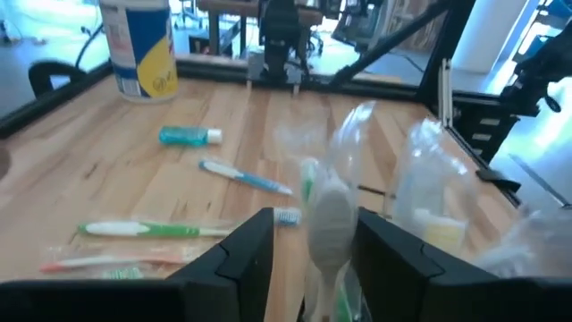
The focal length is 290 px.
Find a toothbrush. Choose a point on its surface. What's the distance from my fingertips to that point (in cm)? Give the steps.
Where the fingertips would meet: pixel (314, 214), depth ≈ 11.0 cm
Toothbrush: pixel (227, 171), depth ≈ 38.9 cm
Forward = object depth − fingertip depth = 38.9 − 11.0 = 27.9 cm
Right of the fingertips ≈ -9.1 cm
Down from the fingertips ≈ -0.9 cm
Total distance = √(forward² + right² + down²) = √(27.9² + (-9.1)² + (-0.9)²) = 29.4 cm
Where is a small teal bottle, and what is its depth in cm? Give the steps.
Pixel: (175, 135)
Opposite edges: (158, 135), (222, 137)
Apparent size = √((222 − 158)² + (137 − 135)²) = 64 px
Physical size ≈ 9.2 cm
Depth = focal length × physical size ÷ apparent size = 290 × 9.2 ÷ 64 = 41.7 cm
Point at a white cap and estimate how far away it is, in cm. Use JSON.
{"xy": [213, 132], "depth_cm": 44.2}
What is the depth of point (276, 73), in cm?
65.2
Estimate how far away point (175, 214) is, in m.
0.325
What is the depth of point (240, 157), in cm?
42.9
